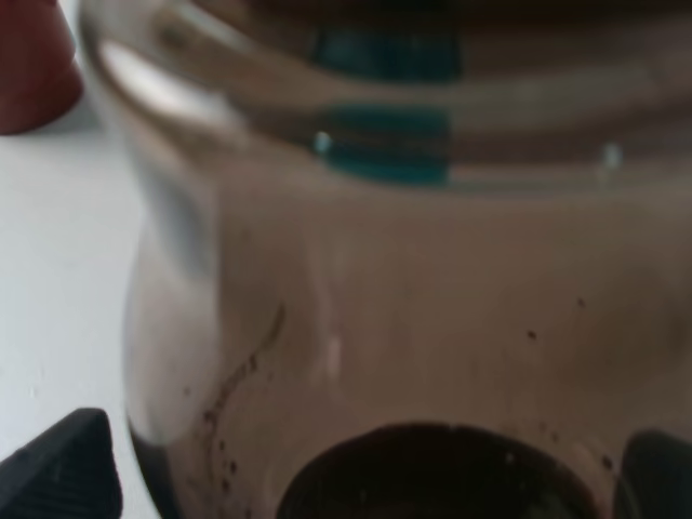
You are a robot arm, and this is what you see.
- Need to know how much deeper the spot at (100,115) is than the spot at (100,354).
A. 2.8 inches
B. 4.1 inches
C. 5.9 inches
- B
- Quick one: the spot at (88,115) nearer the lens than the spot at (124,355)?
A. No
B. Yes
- A
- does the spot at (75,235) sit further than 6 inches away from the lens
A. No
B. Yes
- B
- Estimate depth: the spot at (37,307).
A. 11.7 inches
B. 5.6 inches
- A
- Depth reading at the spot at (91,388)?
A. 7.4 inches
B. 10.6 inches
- B
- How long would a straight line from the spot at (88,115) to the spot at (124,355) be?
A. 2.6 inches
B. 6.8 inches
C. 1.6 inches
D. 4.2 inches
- B
